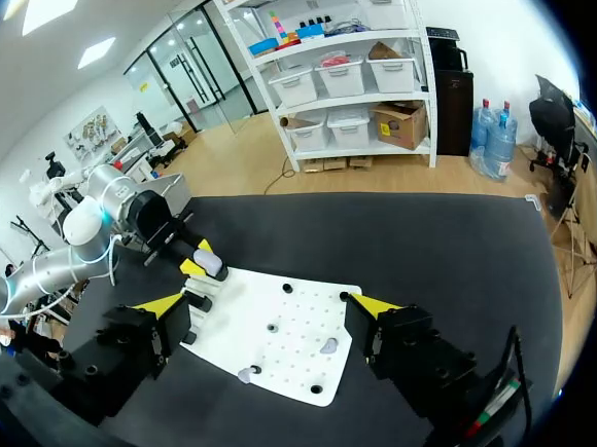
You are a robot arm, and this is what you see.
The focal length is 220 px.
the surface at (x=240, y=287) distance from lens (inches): 13
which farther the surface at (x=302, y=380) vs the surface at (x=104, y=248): surface at (x=104, y=248)
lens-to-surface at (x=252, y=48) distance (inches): 43
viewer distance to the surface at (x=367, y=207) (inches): 14
